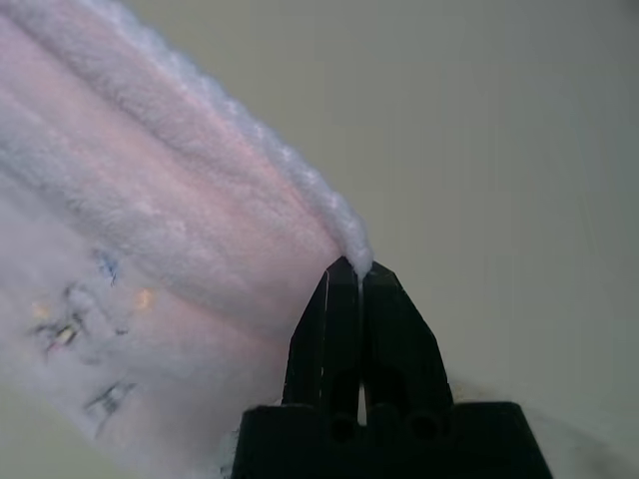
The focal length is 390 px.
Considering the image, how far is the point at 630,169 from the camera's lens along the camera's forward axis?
38.3 centimetres

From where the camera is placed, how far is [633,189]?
37.2 cm

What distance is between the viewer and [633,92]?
0.430 meters
